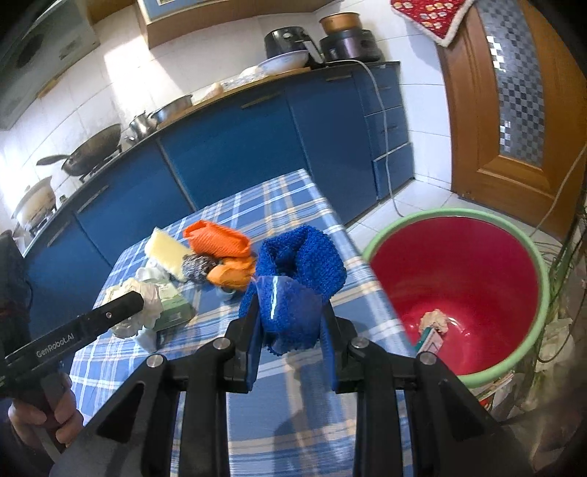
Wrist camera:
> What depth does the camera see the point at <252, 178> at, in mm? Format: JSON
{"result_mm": 772}
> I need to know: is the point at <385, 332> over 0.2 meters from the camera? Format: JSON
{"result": false}
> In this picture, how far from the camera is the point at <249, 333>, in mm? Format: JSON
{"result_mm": 84}
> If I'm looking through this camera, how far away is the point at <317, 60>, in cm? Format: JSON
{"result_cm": 75.4}
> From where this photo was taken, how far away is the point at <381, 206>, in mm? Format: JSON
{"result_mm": 1200}
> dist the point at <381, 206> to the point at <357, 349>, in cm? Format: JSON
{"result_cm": 125.5}
